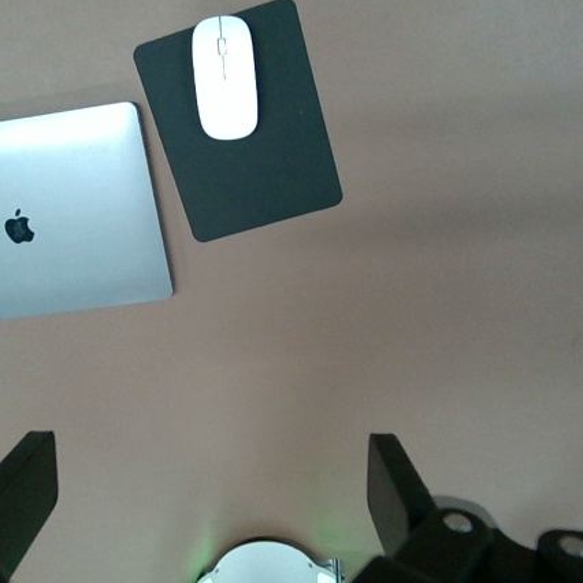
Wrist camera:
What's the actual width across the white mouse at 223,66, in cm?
5.7 centimeters
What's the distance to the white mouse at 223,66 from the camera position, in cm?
50.0 centimeters
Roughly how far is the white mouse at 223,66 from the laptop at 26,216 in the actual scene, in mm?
260 millimeters
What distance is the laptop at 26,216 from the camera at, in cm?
56.3 centimeters
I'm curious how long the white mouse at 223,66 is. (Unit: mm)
113 millimeters
